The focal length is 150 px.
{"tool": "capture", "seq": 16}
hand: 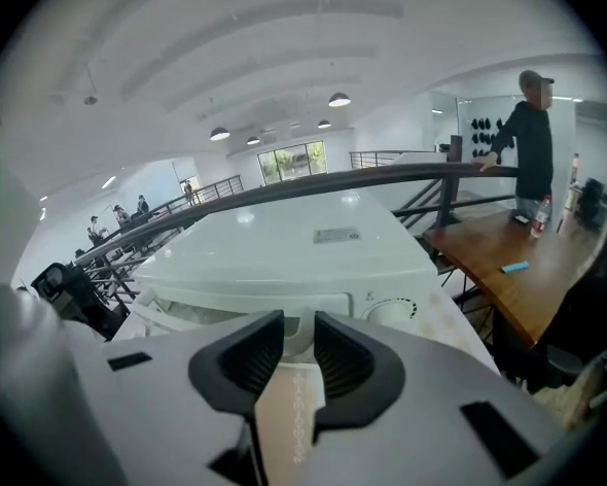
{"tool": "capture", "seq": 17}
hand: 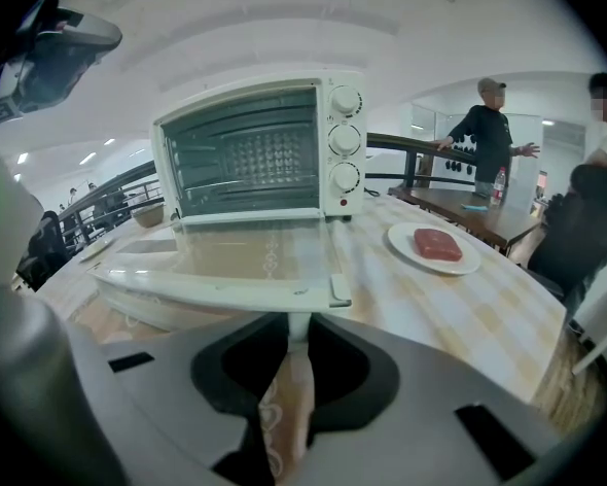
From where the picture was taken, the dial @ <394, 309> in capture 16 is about 11 cm away.
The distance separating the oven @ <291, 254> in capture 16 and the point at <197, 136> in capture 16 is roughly 636 cm.
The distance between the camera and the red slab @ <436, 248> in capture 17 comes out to 18 cm.
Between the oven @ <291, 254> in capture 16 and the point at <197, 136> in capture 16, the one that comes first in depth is the oven @ <291, 254> in capture 16.
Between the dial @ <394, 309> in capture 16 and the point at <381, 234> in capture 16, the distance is 7 cm.
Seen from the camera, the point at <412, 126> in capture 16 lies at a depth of 247 cm.
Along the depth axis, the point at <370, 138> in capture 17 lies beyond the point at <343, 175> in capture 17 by 46 cm.
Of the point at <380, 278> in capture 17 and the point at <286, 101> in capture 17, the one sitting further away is the point at <286, 101> in capture 17.
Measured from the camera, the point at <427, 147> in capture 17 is 72 cm away.
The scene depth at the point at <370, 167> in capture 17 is 221 cm.
